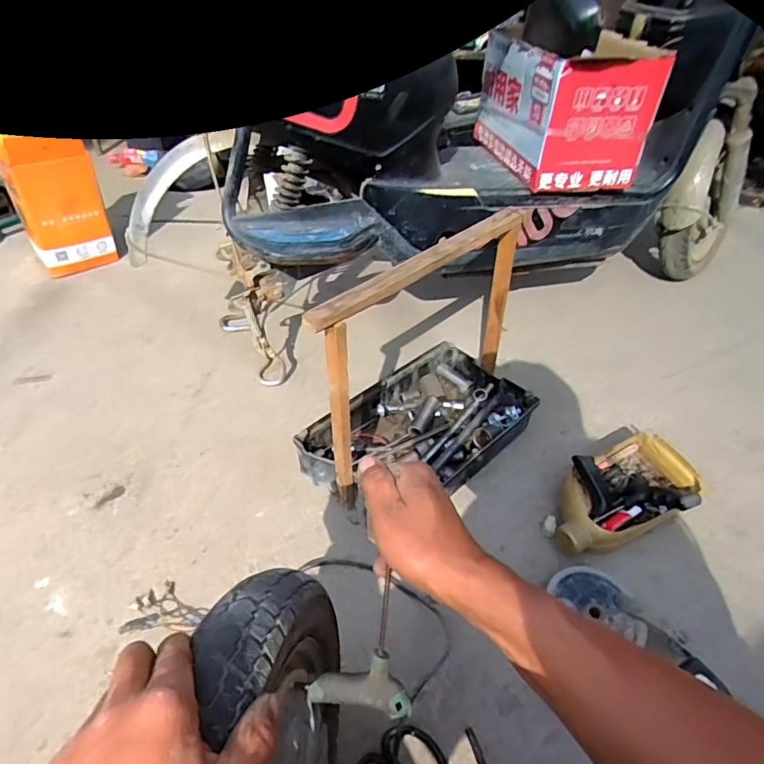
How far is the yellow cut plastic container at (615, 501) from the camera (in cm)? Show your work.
Opposite edges: (548, 534), (688, 461)
True span ~ 23.9 cm
Span in pixels = sqrt((688 - 548)**2 + (534 - 461)**2) = 158 px
Focal length ~ 520 px
Distance = focal length * true span / span in pixels = 520 * 23.9 / 158 = 78.7 cm
